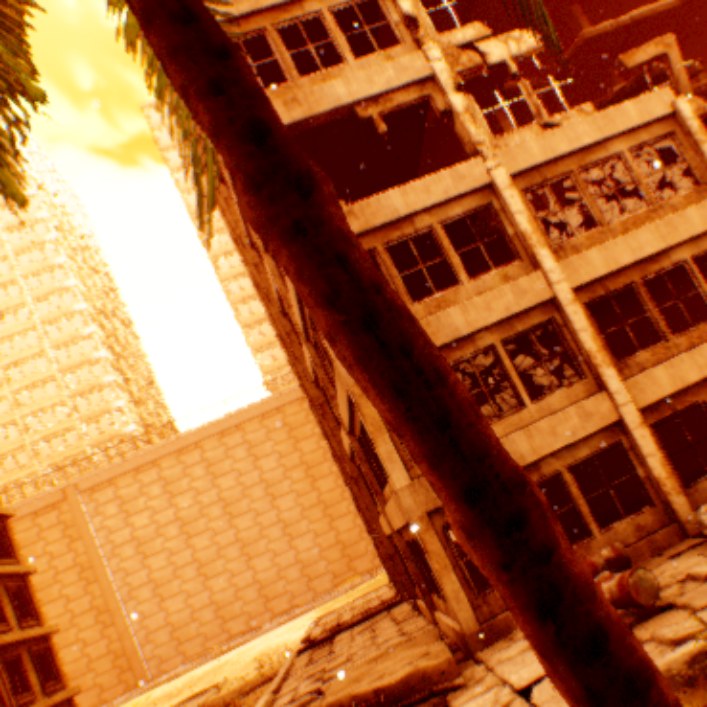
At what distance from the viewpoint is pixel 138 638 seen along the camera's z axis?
2047 inches

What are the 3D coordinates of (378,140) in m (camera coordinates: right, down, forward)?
(0.76, -5.46, 16.90)

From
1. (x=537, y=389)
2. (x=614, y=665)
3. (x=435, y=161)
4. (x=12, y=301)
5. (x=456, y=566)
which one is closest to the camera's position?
(x=614, y=665)

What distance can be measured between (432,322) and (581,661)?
11.8m

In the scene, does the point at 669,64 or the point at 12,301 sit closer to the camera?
the point at 669,64

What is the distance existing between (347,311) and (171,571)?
5789cm

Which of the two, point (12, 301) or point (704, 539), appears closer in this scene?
point (704, 539)

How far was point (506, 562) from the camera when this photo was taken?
1441 millimetres

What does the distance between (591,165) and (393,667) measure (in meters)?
11.9

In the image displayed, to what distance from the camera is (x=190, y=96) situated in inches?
72.1

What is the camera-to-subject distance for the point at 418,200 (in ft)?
45.8

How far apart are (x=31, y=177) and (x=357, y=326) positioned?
86.1 m

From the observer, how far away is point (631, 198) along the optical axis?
19.5 metres

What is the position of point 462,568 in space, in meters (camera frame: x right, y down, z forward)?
(2.18, 4.26, 11.54)

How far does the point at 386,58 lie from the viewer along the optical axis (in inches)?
603

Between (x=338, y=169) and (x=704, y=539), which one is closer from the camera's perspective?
(x=704, y=539)

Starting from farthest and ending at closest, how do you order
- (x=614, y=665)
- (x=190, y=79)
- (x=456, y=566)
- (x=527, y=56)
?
(x=527, y=56) → (x=456, y=566) → (x=190, y=79) → (x=614, y=665)

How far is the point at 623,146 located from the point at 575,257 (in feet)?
10.8

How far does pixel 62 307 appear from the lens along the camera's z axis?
7190cm

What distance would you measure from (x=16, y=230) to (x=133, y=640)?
1886 inches

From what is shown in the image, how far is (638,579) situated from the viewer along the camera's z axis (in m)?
8.04

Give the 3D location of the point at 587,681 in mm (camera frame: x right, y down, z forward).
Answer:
(575, 806, 1371)

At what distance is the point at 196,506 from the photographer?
55640 millimetres
